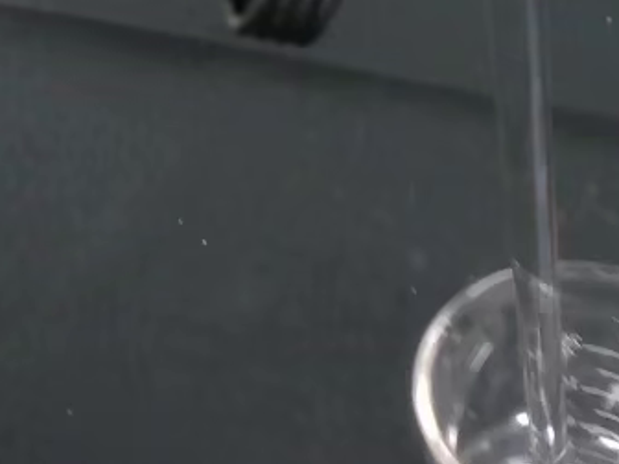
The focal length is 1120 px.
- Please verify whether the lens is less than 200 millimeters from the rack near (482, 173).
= Not in frame
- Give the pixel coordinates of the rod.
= (538, 231)
